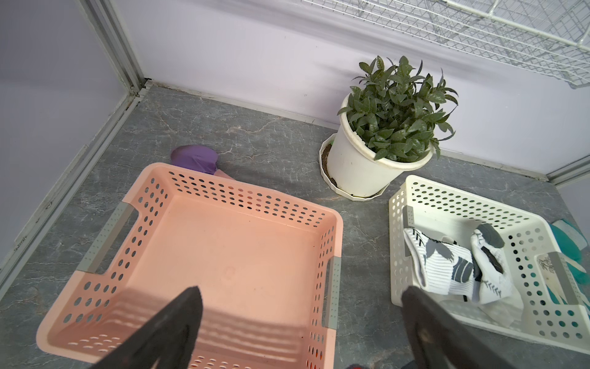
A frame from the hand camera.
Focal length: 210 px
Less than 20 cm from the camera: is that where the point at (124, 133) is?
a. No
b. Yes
a.
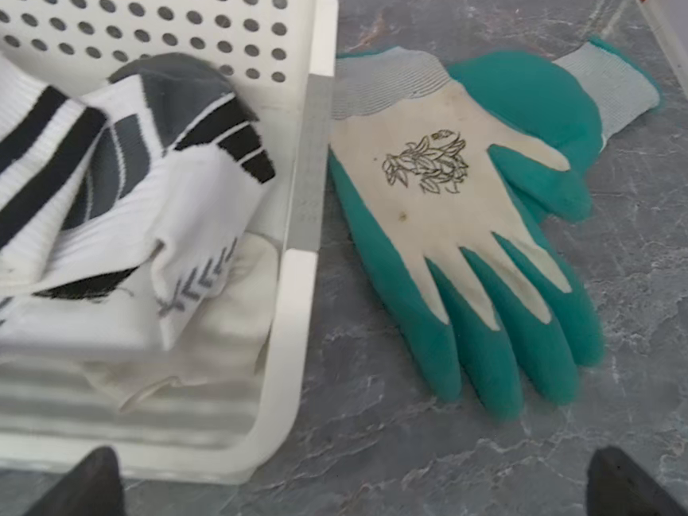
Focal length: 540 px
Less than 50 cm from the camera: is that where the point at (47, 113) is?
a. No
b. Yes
b.
